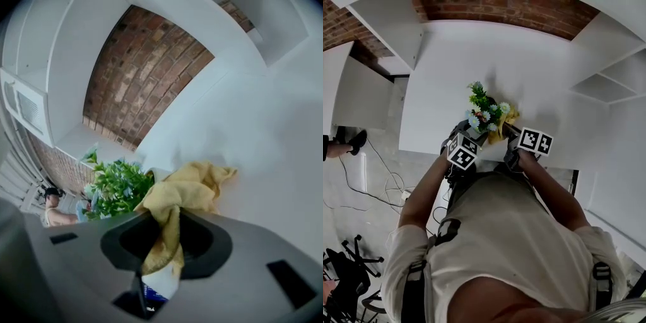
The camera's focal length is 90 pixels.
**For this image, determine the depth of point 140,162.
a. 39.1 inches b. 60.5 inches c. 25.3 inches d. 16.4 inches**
c.

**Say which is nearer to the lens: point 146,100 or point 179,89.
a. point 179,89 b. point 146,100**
a.

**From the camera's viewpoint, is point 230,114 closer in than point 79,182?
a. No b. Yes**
b.

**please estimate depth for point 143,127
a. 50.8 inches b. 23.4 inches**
b.

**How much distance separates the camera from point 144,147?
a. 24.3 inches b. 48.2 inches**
a.

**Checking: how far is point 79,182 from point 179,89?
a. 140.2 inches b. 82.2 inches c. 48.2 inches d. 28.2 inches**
b.

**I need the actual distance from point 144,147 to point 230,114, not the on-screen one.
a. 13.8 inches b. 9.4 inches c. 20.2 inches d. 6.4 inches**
c.

